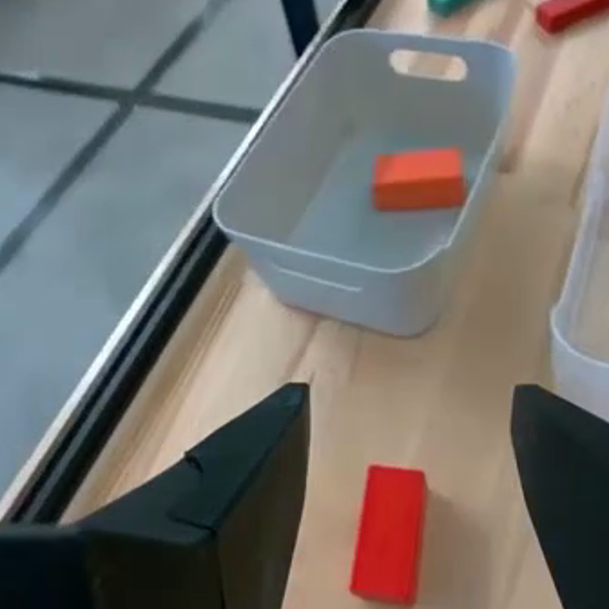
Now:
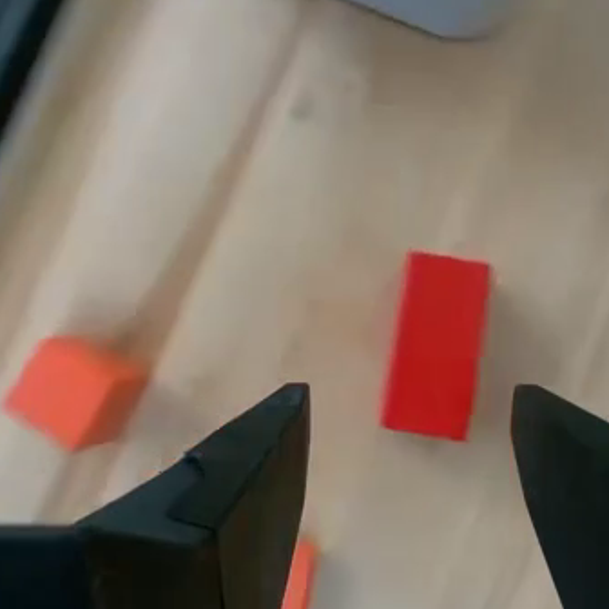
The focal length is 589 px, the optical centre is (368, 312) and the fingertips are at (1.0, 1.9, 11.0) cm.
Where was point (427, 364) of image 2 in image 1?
[380, 541]
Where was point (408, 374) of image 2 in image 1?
[367, 548]
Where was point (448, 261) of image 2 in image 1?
[394, 470]
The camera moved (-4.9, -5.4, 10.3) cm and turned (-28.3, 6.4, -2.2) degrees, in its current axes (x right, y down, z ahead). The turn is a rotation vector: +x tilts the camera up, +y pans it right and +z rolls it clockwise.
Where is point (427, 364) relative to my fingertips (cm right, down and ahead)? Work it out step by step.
Match in image 1: (380, 541)
Lens distortion: small
Corrected for the turn = (380, 541) rotated by (28.3, -6.4, 2.2) degrees = (311, 238)
Shift in y = 238 − 364 = -126 px
Pixels from centre = 238 − 312 = -74 px
Depth = (focal length × move down − pixels from centre × move ahead) ÷ shift = (589 × (-5.4) − (-74) × 10.3) ÷ (-126) = (-3180.6 − (-762.2)) ÷ (-126) = -2418.4 ÷ (-126) = 19.2 cm
Right of the camera = (x − centre x) × depth ÷ focal length = (427 − 368) × 19.2 ÷ 589 = 1.9 cm
Down from the camera = (y − centre y) × depth ÷ focal length = (364 − 312) × 19.2 ÷ 589 = 1.7 cm
Offset = (right, down, depth) − fingertips = (1.9, 1.7, 19.2) − (1.0, 1.9, 11.0) = (0.9, -0.2, 8.2) cm
Between the fingers? no
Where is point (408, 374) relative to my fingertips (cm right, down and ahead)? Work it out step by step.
Match in image 1: (367, 548)
Lens distortion: small
Corrected for the turn = (367, 548) rotated by (28.3, -6.4, 2.2) degrees = (299, 244)
Shift in y = 244 − 374 = -130 px
Pixels from centre = 244 − 312 = -68 px
Depth = (focal length × move down − pixels from centre × move ahead) ÷ shift = (589 × (-5.4) − (-68) × 10.3) ÷ (-130) = (-3180.6 − (-700.4)) ÷ (-130) = -2480.2 ÷ (-130) = 19.1 cm
Right of the camera = (x − centre x) × depth ÷ focal length = (408 − 368) × 19.1 ÷ 589 = 1.3 cm
Down from the camera = (y − centre y) × depth ÷ focal length = (374 − 312) × 19.1 ÷ 589 = 2.0 cm
Offset = (right, down, depth) − fingertips = (1.3, 2.0, 19.1) − (1.0, 1.9, 11.0) = (0.3, 0.1, 8.1) cm
Between the fingers? no
